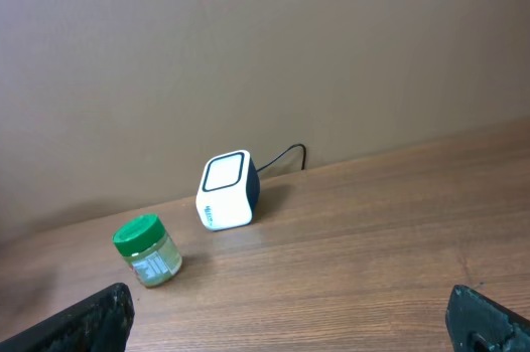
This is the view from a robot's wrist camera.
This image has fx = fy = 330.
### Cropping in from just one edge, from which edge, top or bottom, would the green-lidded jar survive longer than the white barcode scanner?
Top.

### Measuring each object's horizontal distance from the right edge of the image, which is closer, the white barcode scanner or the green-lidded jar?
The white barcode scanner.

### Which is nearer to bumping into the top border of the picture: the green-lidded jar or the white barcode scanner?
The white barcode scanner.

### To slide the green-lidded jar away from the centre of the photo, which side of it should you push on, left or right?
Right.

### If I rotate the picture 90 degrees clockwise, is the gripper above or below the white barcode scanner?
Below.

